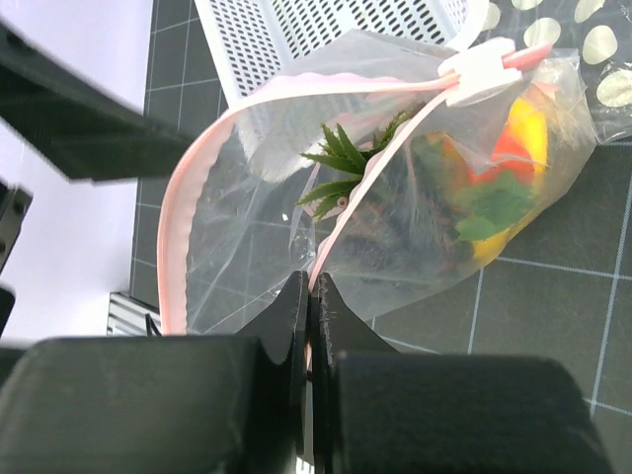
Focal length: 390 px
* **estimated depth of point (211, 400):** 3.1 cm
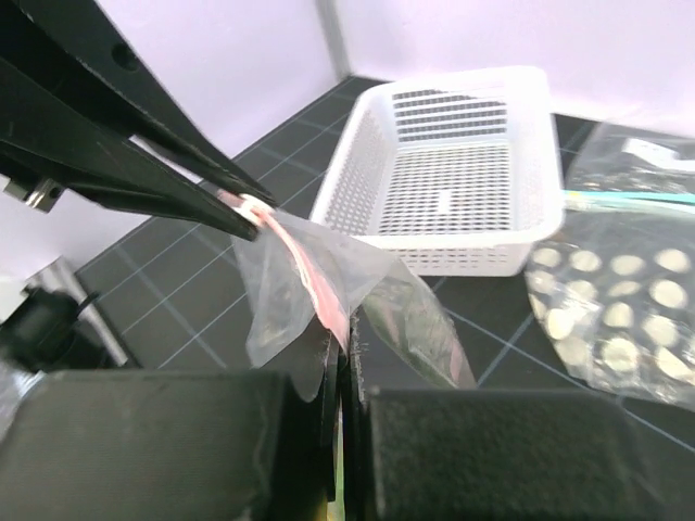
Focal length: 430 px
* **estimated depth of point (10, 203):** 68.1 cm
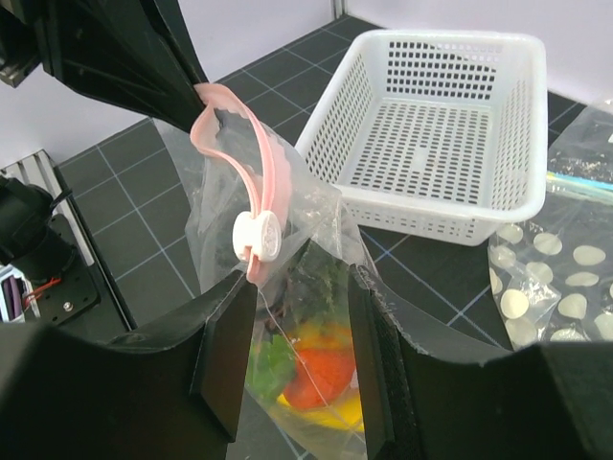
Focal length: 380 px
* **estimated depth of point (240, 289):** 11.4 cm
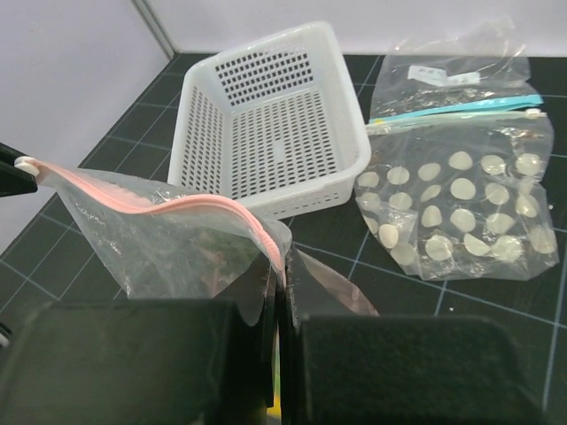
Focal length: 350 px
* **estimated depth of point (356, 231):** 45.7 cm
